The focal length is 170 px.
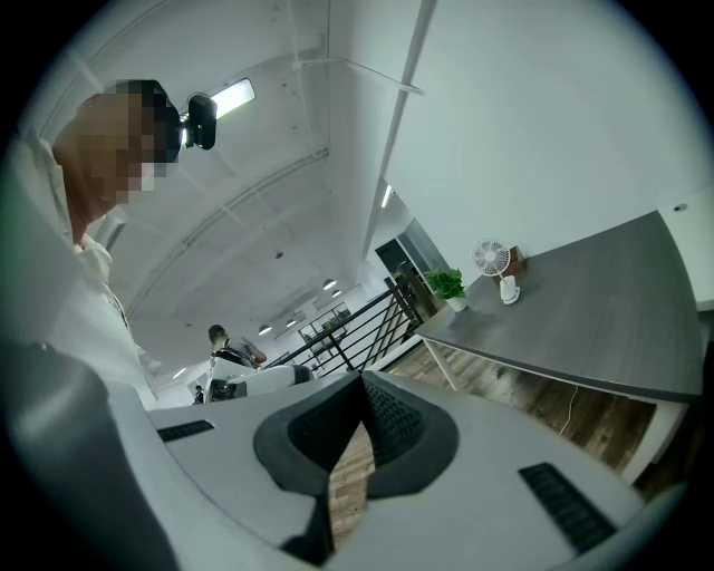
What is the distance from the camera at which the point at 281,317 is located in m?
5.997

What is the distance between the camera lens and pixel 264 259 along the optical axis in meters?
4.160

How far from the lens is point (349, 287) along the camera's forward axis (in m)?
5.991

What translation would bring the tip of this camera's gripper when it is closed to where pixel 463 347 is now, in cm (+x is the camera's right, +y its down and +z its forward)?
(41.4, 17.5, 47.8)

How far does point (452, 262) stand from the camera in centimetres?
155.3

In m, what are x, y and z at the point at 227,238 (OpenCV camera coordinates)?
(-2.656, -1.027, 2.788)

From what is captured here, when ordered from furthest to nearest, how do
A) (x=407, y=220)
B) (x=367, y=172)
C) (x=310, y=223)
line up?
(x=407, y=220) > (x=310, y=223) > (x=367, y=172)

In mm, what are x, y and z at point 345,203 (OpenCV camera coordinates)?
(-285, -1669, 3061)

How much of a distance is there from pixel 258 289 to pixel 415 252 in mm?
5147

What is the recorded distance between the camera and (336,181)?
9.043 ft

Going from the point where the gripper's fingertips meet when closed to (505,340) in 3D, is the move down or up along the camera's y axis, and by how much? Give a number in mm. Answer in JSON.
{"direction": "down", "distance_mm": 112}

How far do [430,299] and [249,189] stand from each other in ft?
11.124

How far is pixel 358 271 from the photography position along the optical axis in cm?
557.6

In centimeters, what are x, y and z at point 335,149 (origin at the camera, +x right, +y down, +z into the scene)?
(-36.3, -205.0, 205.2)

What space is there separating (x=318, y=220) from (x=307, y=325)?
359.7cm

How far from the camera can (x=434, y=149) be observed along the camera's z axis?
0.951 metres

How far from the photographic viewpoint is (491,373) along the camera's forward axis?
1.181m

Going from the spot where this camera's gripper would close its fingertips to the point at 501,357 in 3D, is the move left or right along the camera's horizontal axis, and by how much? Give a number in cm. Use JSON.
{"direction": "right", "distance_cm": 41.8}

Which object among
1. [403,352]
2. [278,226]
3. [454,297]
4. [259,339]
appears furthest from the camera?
[259,339]

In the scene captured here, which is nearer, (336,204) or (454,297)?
(454,297)

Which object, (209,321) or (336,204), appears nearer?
(336,204)

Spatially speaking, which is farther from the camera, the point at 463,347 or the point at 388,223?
the point at 388,223

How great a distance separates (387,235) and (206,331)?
653.5 cm

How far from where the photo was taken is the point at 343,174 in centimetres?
237.0

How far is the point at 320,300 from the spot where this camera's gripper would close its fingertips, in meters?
6.140

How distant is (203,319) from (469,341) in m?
6.406

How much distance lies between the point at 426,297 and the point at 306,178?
307.2 cm
